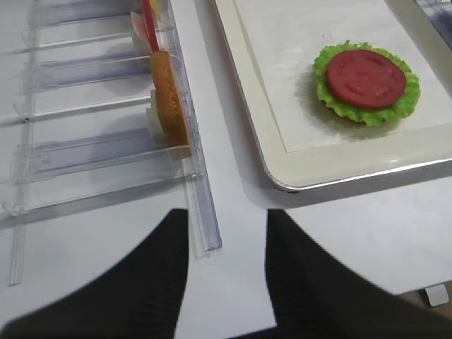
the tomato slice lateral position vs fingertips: Right 14.8 centimetres.
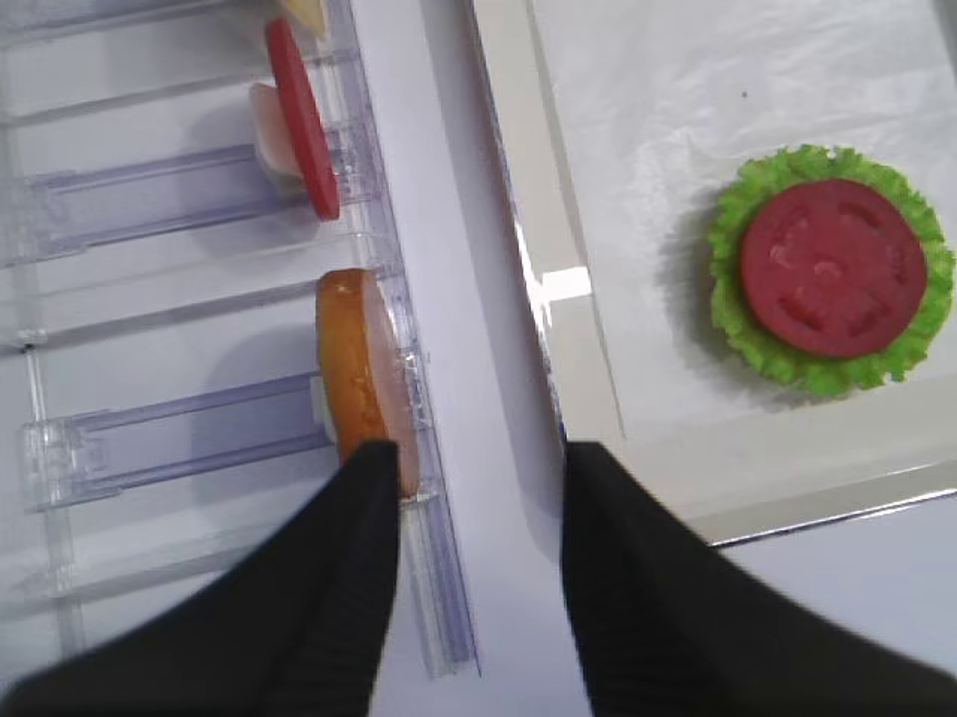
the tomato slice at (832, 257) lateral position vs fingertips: Right 15.7 centimetres.
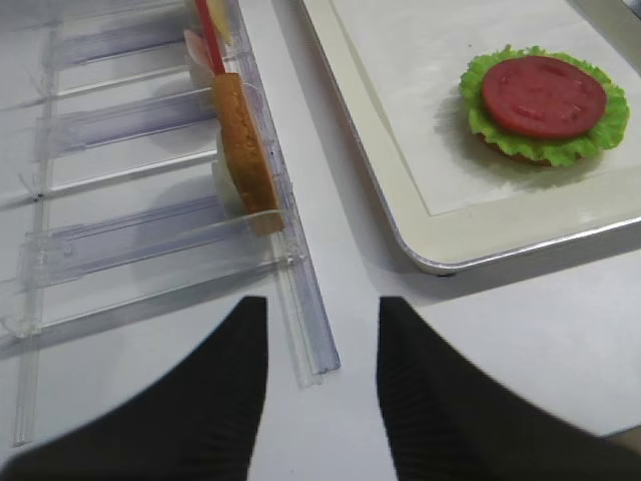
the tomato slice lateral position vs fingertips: Right 15.3 centimetres.
